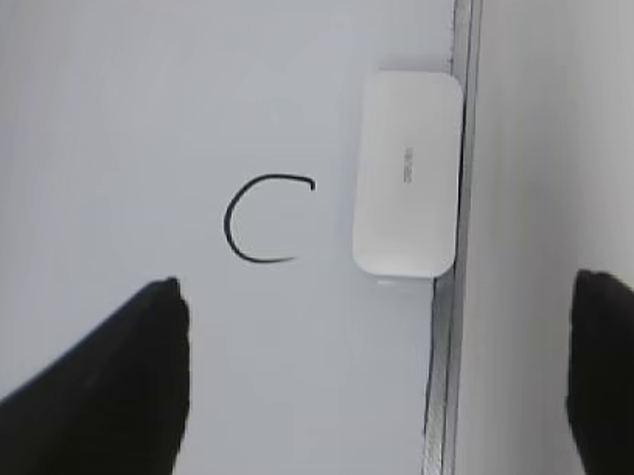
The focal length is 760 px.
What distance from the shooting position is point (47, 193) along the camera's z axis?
516mm

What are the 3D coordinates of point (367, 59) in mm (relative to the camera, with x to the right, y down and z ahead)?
(34, -119, 503)

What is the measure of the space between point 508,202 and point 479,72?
9.2 centimetres

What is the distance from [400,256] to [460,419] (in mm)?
101

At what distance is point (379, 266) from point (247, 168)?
110 mm

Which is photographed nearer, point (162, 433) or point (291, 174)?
point (162, 433)

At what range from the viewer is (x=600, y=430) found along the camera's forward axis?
0.11 meters

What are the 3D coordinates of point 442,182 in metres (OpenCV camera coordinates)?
(0.078, -0.034, 0.470)

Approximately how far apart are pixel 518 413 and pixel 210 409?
0.596 feet

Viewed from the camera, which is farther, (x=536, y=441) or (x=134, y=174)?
(x=134, y=174)

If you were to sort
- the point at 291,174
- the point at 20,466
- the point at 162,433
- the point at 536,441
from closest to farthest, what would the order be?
the point at 20,466, the point at 162,433, the point at 536,441, the point at 291,174

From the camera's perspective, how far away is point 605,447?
4.17 inches

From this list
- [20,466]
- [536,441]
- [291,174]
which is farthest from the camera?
[291,174]

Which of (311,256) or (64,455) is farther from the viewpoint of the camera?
(311,256)

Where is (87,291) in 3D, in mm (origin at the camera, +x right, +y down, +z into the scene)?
(-142, 32, 499)

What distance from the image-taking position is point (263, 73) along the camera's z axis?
512 mm

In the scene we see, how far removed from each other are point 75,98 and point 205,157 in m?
0.10

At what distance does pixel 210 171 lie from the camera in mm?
503

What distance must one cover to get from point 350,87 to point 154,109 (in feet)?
0.43

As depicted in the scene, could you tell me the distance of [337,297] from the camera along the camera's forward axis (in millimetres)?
474

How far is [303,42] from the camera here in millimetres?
513

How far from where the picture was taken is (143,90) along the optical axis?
0.52 m

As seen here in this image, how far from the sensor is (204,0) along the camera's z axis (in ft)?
1.74
